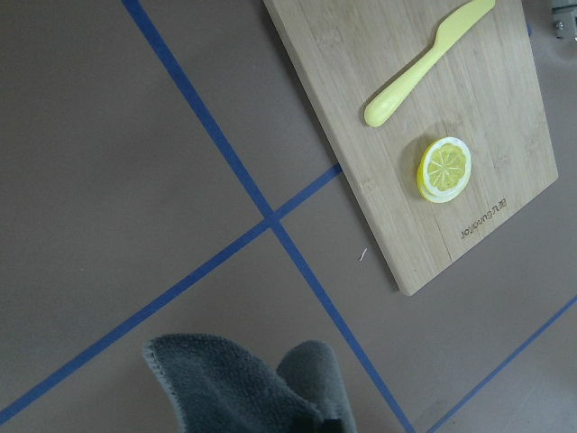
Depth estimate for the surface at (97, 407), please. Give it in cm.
36.5

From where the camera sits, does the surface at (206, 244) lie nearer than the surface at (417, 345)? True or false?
True.

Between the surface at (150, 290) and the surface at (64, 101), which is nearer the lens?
surface at (64, 101)

